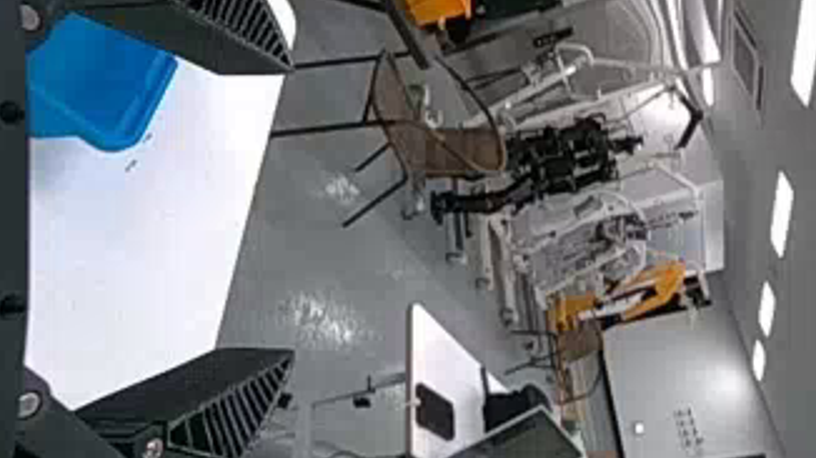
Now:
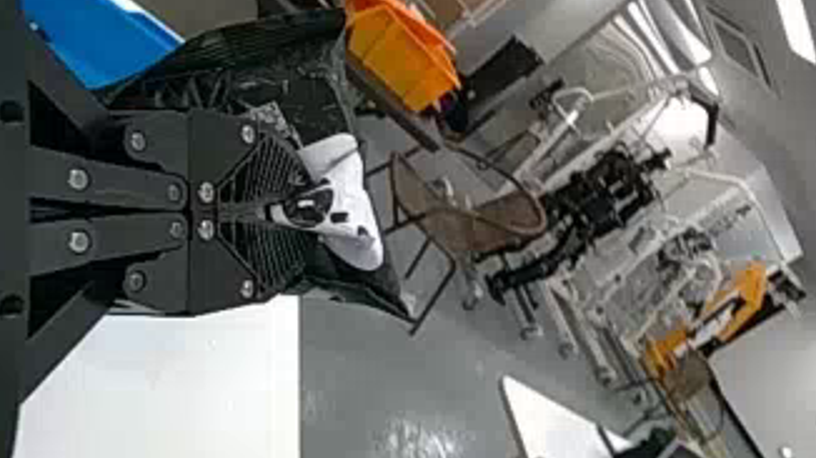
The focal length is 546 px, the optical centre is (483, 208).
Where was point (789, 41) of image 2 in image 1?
[792, 76]
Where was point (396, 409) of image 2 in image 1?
[308, 288]
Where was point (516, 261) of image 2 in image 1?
[466, 189]
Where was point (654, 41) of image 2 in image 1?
[674, 25]
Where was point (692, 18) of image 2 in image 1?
[716, 16]
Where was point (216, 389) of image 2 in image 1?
[160, 261]
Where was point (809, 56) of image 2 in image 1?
[803, 97]
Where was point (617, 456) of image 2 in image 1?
[489, 397]
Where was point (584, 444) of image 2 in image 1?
[465, 379]
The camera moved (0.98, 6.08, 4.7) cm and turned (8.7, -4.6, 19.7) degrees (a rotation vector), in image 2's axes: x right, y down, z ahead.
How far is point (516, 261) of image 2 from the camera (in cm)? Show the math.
Match in image 1: (466, 189)
Lens distortion: small
With the camera's turn undone = (466, 189) rotated by (-8.7, 4.6, -19.7) degrees = (518, 270)
Parallax in y = 270 - 261 = 9 px, too small to triangulate
Depth by eye ≈ 397.1 cm
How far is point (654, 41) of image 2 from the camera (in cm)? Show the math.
Match in image 1: (674, 25)
Lens distortion: small
With the camera's turn undone = (674, 25) rotated by (-8.7, 4.6, -19.7) degrees = (655, 49)
Parallax in y = 49 - 41 = 8 px, too small to triangulate
Depth by eye ≈ 537.4 cm
